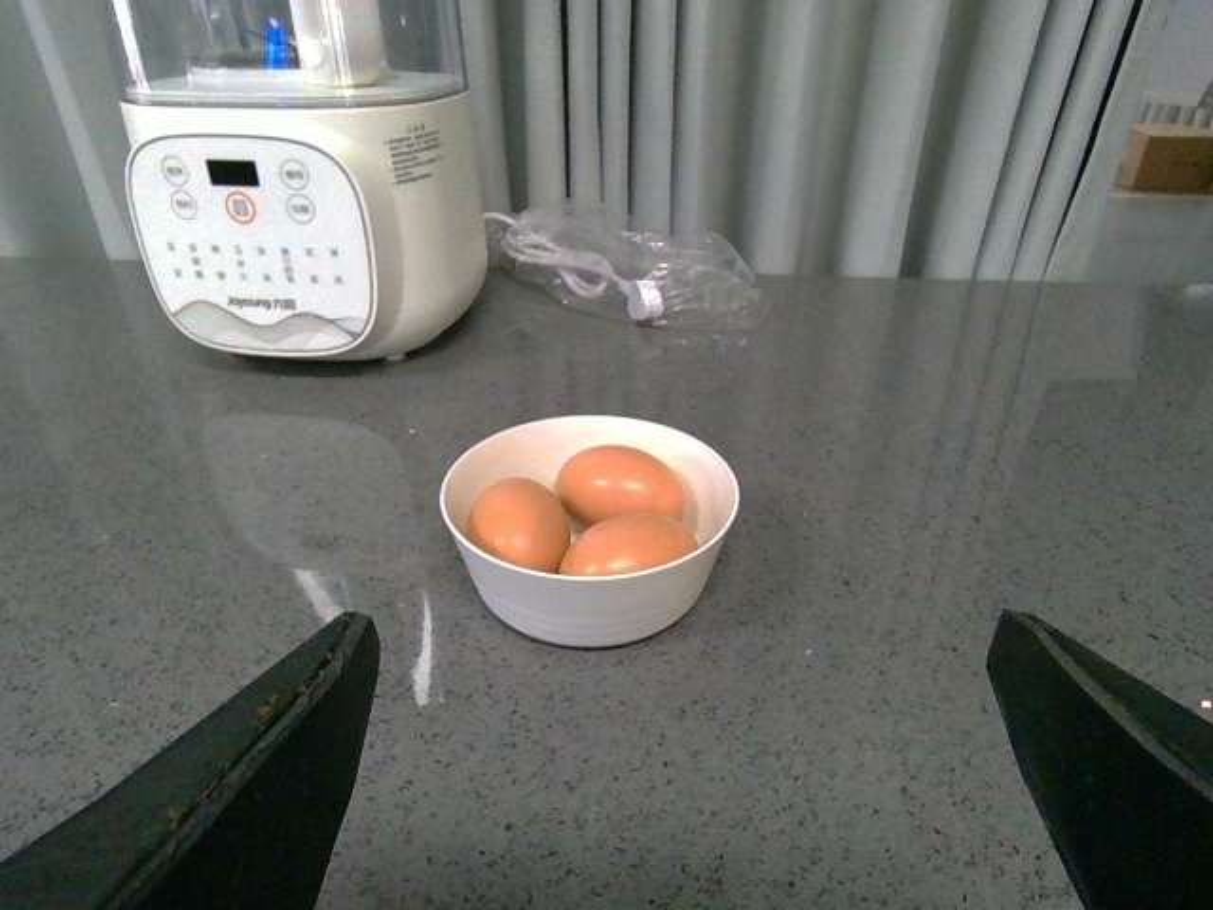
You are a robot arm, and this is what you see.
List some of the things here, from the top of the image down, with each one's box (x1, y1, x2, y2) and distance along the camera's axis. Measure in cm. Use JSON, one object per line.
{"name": "white bowl", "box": [440, 415, 739, 648], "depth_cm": 27.0}
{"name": "brown egg", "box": [555, 446, 686, 525], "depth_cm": 32.3}
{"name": "brown egg", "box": [466, 478, 570, 573], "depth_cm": 29.2}
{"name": "brown egg", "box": [559, 512, 697, 576], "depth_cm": 27.7}

